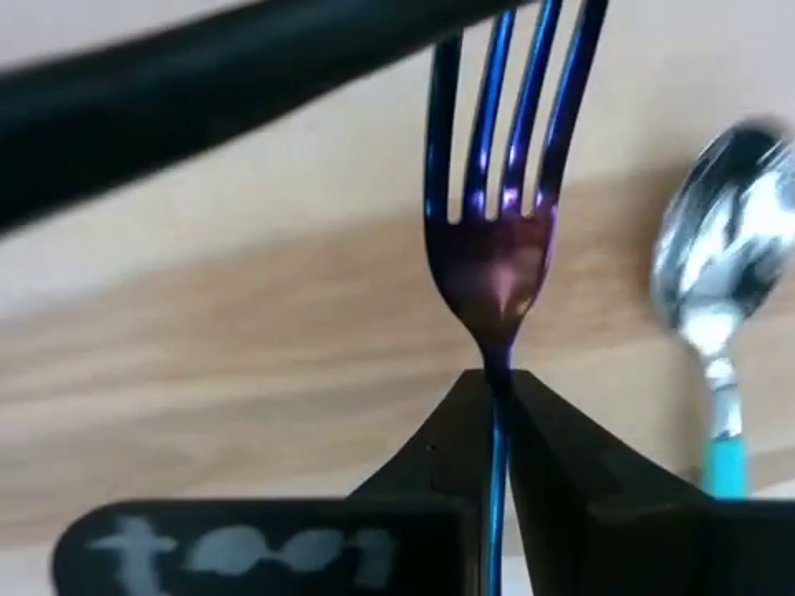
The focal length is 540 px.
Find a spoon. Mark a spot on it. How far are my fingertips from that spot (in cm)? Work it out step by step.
Where the fingertips would meet: pixel (504, 398), depth: about 11.0 cm
Spoon: pixel (732, 217), depth: about 13.4 cm
Forward = object depth - fingertip depth = 13.4 - 11.0 = 2.4 cm
Right of the fingertips: about 6.0 cm
Down from the fingertips: about -4.1 cm
Total distance = sqrt(forward^2 + right^2 + down^2) = sqrt(2.4^2 + 6.0^2 + (-4.1)^2) = 7.7 cm
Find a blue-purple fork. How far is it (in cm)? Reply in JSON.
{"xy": [501, 267], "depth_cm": 10.4}
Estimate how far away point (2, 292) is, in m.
0.13
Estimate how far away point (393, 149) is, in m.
0.13
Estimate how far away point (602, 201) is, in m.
0.14
